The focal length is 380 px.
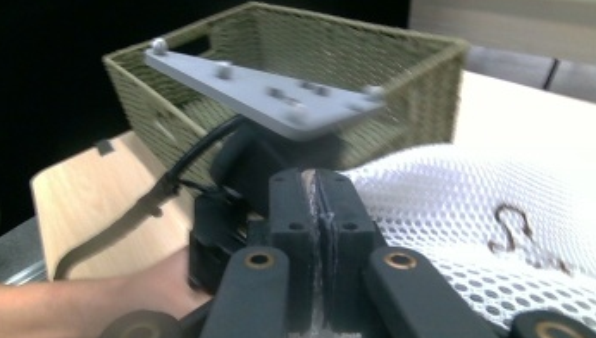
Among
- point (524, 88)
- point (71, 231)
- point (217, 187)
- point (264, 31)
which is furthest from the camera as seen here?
point (264, 31)

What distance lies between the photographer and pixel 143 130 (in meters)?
0.501

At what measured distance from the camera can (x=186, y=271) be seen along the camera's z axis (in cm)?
15.6

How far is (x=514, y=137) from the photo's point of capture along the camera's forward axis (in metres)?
0.428

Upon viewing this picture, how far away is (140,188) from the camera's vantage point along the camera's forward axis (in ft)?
1.499

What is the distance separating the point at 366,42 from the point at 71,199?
42.2 centimetres

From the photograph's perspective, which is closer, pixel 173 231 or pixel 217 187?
pixel 217 187

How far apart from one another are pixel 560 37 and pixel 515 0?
0.628 feet

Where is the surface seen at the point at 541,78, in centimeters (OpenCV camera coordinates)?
(101.6, -37.7, 163.5)

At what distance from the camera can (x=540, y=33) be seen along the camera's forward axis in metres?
1.358

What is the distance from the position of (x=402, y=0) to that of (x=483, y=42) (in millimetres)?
416

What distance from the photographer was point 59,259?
0.382 m

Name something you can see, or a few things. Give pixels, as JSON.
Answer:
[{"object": "white mesh bag", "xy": [512, 230]}]

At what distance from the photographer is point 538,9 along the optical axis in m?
1.322

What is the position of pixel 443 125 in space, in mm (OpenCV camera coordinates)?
(149, -45, 397)

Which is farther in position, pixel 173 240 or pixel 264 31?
pixel 264 31

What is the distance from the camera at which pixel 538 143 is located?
0.412 meters

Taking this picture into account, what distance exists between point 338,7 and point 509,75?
0.921m
